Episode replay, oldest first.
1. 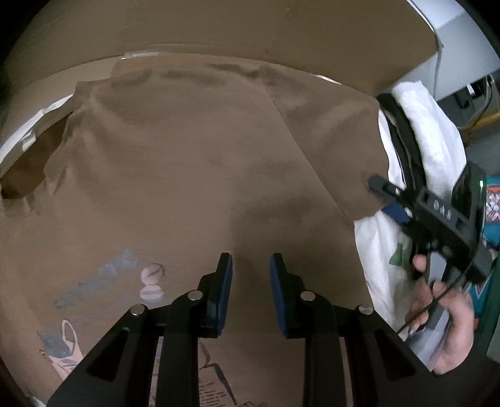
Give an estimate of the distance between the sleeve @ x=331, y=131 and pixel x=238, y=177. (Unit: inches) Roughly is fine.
6 inches.

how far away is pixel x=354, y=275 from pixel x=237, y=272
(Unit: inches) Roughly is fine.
5 inches.

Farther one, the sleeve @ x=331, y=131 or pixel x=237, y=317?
The sleeve @ x=331, y=131.

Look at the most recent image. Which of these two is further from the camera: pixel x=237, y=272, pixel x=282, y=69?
Pixel x=282, y=69.

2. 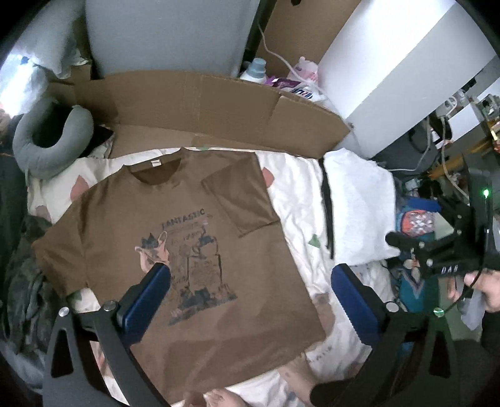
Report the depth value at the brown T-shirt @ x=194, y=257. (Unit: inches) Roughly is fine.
18 inches.

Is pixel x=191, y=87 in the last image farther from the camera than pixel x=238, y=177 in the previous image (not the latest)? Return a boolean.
True

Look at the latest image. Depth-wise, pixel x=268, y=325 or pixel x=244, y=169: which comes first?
Pixel x=268, y=325.

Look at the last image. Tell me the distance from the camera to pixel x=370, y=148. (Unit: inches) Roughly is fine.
20 inches.

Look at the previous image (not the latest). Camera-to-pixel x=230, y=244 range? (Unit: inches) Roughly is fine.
7 inches.

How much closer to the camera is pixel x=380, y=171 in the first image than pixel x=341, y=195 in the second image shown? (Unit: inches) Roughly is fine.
11 inches.

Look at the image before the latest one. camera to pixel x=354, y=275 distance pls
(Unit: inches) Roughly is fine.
7 inches.

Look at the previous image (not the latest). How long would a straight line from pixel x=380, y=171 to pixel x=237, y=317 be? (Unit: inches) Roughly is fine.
10 inches.

